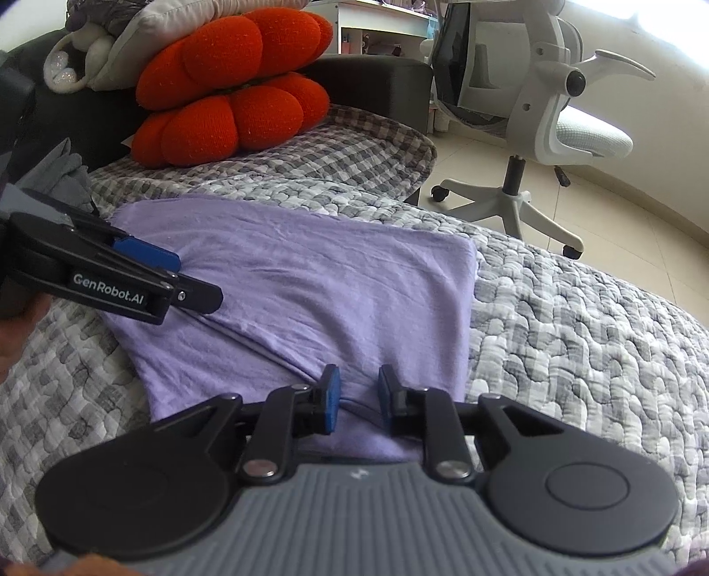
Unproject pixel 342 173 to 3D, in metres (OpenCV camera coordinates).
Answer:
(-0.020, -0.180, 0.471)

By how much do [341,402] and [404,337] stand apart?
0.054 meters

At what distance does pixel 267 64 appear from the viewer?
0.418 meters

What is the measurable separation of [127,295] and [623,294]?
358 millimetres

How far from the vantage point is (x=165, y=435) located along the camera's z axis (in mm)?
61

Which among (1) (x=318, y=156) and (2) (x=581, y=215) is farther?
(2) (x=581, y=215)

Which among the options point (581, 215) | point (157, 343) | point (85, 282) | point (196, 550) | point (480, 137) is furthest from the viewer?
point (480, 137)

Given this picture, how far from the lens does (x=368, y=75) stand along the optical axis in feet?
1.687

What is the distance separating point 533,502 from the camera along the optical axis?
0.043 metres

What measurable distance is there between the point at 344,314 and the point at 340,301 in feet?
0.036

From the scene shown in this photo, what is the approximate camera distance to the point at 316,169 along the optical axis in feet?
1.467

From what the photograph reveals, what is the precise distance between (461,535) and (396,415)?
55mm

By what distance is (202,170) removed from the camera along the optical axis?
425 millimetres

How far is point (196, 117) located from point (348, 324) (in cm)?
41.9

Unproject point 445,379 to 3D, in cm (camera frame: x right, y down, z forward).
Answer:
(4.6, 4.4, 16.2)

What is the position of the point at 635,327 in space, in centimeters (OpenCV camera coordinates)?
(22.3, 2.6, 19.2)

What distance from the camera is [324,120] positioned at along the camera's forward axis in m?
0.594

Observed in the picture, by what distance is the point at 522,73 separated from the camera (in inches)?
19.21

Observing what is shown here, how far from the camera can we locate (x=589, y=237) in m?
1.063

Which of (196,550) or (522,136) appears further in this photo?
(522,136)

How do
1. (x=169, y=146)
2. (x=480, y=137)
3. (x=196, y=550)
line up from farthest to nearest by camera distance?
1. (x=480, y=137)
2. (x=169, y=146)
3. (x=196, y=550)

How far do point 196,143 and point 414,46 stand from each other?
1.588 metres

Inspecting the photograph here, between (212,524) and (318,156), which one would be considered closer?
(212,524)
